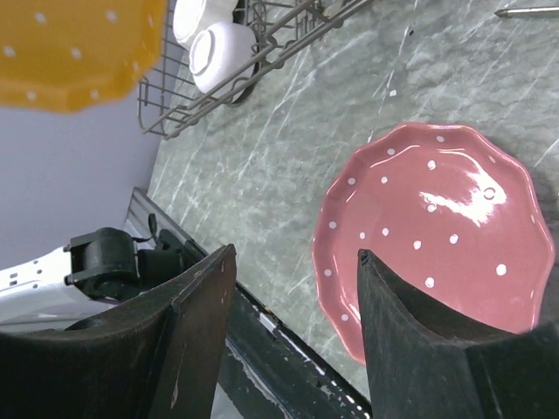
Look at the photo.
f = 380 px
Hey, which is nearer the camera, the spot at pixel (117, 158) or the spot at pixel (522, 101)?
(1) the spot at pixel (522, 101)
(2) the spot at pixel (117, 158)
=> (1)
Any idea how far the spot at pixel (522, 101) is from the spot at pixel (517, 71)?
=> 2.4 cm
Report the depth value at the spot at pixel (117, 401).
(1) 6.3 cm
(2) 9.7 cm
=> (1)
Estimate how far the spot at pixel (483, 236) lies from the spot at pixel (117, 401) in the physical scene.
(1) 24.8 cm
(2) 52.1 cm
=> (1)
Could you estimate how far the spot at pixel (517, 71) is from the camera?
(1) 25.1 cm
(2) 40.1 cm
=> (1)
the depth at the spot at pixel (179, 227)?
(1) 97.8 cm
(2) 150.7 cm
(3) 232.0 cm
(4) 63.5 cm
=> (4)
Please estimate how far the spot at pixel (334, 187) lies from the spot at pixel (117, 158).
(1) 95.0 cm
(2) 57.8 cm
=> (2)
